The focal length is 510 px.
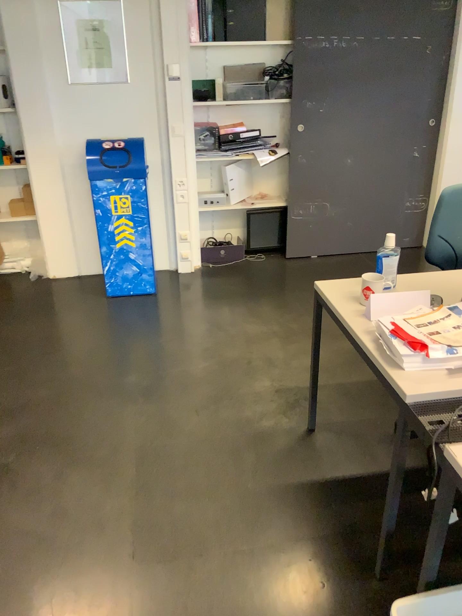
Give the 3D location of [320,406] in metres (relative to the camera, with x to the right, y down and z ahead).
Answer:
(0.44, 0.51, 2.50)

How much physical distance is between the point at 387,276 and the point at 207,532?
1.14m

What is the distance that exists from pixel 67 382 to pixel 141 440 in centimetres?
66

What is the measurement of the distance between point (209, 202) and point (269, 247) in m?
0.68

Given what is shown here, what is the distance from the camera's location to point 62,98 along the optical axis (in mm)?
3557

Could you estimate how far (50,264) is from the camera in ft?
13.3

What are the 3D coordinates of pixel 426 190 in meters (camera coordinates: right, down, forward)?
(1.66, -0.94, 4.34)

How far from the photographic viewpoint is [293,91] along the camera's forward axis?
383 cm

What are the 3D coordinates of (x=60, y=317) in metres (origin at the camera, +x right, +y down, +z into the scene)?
(-1.15, 0.11, 3.48)

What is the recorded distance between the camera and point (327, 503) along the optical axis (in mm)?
1960

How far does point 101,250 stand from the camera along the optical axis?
12.0 ft

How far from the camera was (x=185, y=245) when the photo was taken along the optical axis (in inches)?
166

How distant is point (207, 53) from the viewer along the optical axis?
12.7ft

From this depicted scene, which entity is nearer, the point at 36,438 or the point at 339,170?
the point at 36,438

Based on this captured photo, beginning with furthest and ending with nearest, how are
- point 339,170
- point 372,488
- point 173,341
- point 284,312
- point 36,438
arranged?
point 339,170
point 284,312
point 173,341
point 36,438
point 372,488

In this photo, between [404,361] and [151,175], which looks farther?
[151,175]

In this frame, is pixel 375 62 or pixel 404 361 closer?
pixel 404 361

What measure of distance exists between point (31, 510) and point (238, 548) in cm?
81

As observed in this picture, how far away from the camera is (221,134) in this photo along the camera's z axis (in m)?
4.05

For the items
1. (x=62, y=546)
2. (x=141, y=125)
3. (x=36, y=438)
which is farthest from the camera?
(x=141, y=125)

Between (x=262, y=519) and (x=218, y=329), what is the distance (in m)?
1.52

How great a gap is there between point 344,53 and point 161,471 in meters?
3.22

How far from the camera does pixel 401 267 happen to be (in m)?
2.28
